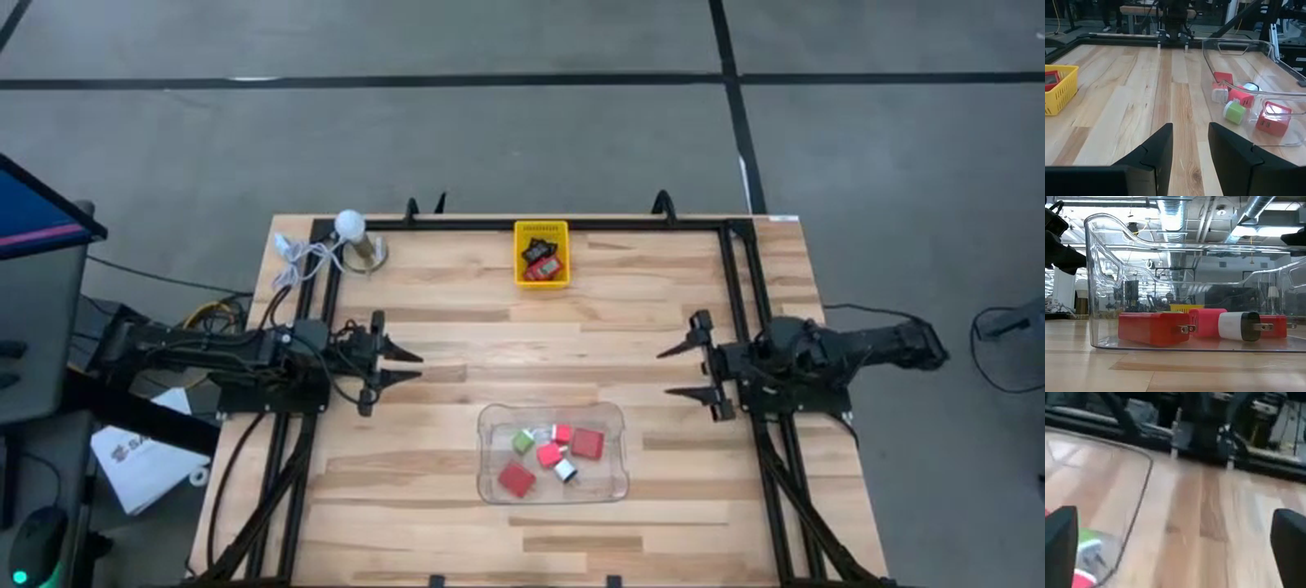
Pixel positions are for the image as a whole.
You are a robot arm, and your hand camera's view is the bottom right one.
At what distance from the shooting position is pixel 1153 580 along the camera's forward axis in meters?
0.402

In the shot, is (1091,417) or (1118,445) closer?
(1118,445)

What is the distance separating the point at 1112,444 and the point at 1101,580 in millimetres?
405

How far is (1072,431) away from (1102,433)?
61mm

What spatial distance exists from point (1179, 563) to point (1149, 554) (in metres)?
0.034

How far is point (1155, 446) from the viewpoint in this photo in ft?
2.521

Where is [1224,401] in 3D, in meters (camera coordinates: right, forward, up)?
(0.069, 0.565, 0.129)

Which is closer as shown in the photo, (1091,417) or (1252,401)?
(1252,401)

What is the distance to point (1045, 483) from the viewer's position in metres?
0.542

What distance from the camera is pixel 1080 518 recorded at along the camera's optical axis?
1.570ft

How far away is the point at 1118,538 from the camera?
1.495ft

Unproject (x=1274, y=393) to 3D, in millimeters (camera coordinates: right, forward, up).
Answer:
(145, 582, 142)

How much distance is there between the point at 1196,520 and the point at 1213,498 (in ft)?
0.297

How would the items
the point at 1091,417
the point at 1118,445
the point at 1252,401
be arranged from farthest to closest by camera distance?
1. the point at 1091,417
2. the point at 1118,445
3. the point at 1252,401

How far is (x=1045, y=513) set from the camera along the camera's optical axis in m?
0.408

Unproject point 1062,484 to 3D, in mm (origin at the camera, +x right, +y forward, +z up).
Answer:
(-162, 549, 8)

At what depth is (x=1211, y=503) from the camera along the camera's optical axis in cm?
60.0

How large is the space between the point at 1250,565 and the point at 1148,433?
15.47 inches

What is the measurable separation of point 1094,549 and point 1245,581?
0.542 ft

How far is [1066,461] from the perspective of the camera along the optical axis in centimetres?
62.4

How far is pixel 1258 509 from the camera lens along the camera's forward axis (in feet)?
2.031

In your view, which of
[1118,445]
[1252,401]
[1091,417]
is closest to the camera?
[1252,401]
